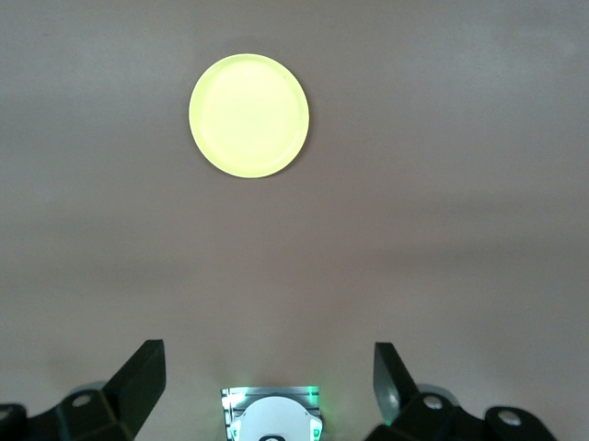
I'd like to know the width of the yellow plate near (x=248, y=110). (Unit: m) 0.184
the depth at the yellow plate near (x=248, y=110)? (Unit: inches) 22.0
